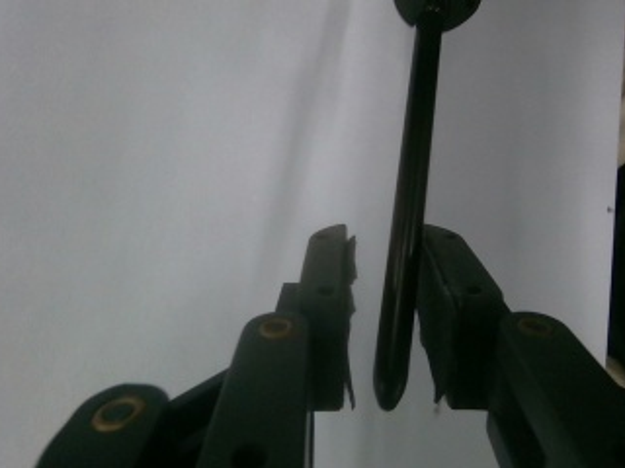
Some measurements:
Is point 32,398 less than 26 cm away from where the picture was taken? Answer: yes
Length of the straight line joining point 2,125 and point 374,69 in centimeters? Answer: 14.0 cm
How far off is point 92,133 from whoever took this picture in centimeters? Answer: 16.0 cm
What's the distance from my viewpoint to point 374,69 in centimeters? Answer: 16.9 cm
